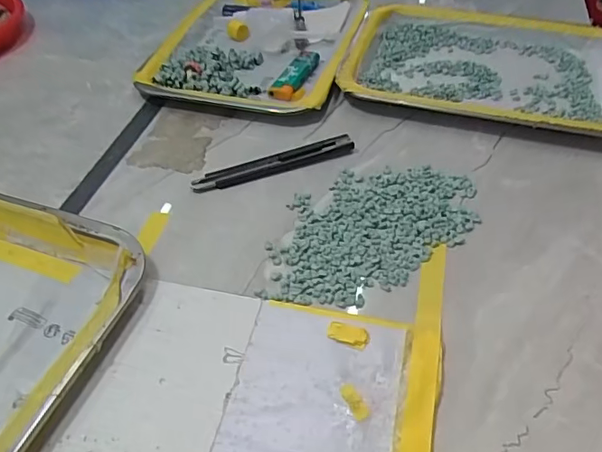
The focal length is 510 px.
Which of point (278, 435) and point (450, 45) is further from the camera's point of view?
point (450, 45)

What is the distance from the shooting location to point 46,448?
0.878 ft

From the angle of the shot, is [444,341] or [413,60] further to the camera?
[413,60]

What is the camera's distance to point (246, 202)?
394 mm

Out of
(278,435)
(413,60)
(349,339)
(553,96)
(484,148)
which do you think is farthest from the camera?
(413,60)

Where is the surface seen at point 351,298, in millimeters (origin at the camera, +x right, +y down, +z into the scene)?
(32, 46, 323)

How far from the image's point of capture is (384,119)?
1.533 feet

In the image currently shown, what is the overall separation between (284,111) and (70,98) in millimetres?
229

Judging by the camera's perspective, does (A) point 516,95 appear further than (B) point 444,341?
Yes

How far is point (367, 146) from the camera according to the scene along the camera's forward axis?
17.24 inches

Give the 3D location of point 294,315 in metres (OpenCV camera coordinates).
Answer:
(-0.004, 0.055, 0.315)

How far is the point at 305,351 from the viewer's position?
0.973ft

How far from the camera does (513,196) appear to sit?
15.40 inches

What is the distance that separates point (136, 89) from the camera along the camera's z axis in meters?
0.51

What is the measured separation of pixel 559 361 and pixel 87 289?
0.29 m

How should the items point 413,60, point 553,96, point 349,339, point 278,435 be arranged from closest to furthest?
point 278,435 → point 349,339 → point 553,96 → point 413,60

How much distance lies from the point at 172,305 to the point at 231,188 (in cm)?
11.6

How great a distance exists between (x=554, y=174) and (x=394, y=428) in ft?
0.83

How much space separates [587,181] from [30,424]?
40.8 centimetres

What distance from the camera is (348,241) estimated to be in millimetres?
358

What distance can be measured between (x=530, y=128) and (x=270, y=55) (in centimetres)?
28.5

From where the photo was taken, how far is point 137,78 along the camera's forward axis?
50.7 cm

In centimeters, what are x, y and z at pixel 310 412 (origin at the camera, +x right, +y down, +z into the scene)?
(0.5, 9.9, 27.1)
